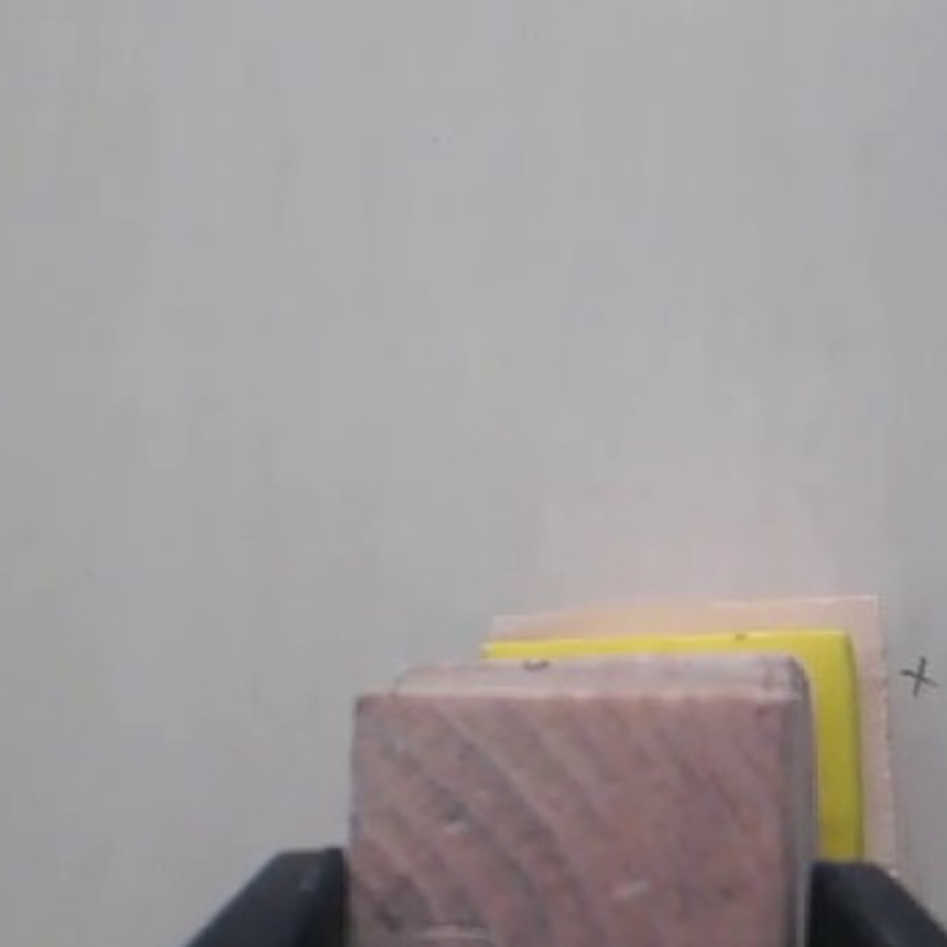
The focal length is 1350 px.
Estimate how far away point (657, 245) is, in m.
0.365
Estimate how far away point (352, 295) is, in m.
0.380
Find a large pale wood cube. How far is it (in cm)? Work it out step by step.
Position in the image: (586, 835)
Opposite edges: (353, 892), (797, 912)
Apparent size = sqrt((797 - 353)^2 + (912 - 892)^2) = 444 px
Real size: about 3.7 cm
Distance = focal length * real size / apparent size = 1350 * 3.7 / 444 = 11.2 cm
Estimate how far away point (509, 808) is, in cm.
11.2
